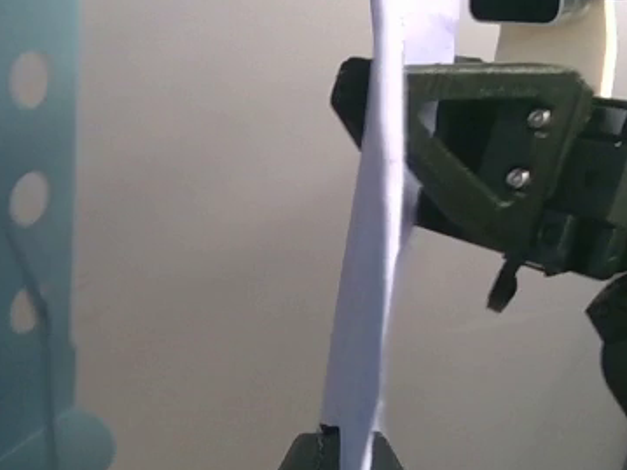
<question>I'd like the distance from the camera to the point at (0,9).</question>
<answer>The depth is 21.7 centimetres.</answer>
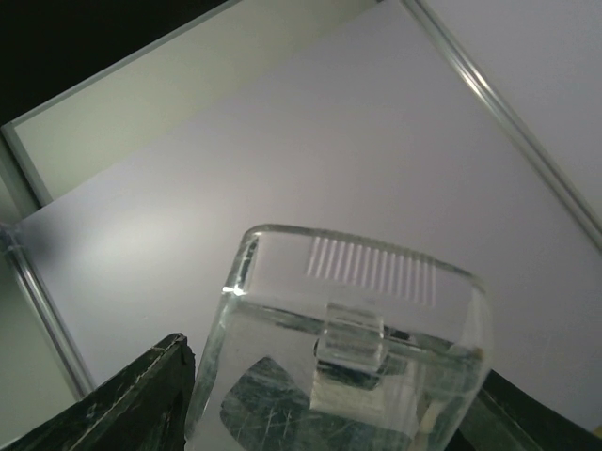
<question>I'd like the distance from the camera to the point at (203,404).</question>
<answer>The depth is 7.4 centimetres.</answer>
